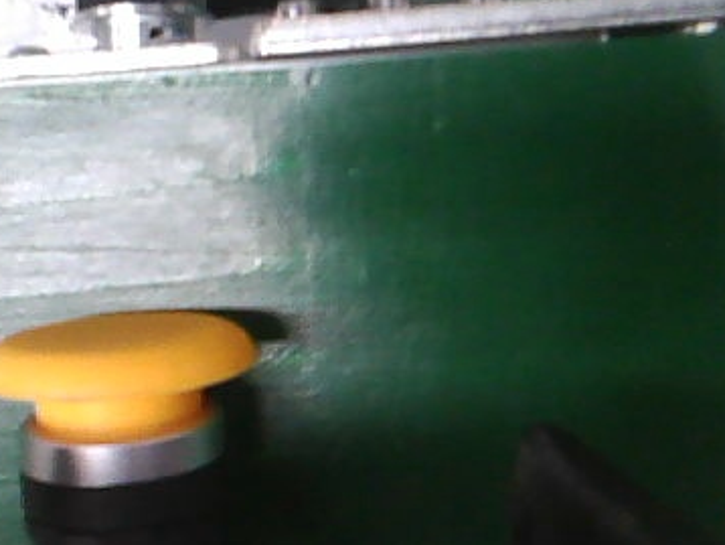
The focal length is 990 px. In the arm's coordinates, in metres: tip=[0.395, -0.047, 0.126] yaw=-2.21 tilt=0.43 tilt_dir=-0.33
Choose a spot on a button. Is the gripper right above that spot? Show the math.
Button: at (118, 479)
Where the gripper would land: (284, 453)
Offset right in the picture ~ -0.020 m
Offset up in the picture ~ 0.000 m
Picture right, in the arm's axes = (cos(yaw), sin(yaw)) = (cos(-2.21), sin(-2.21)) = (-0.597, -0.803)
Picture up, in the arm's axes = (-sin(yaw), cos(yaw)) = (0.803, -0.597)
Move = offset right * picture right + offset up * picture up = -0.020 * (-0.597, -0.803) + 0.000 * (0.803, -0.597) = (0.012, 0.016) m
New position = tip + move = (0.395, -0.047) + (0.012, 0.016) = (0.407, -0.031) m
Length of the move = sqrt(0.012**2 + 0.016**2) = 0.02000 m
Lined up (within 0.02 m)? 0.02000 >= 0.02, so no
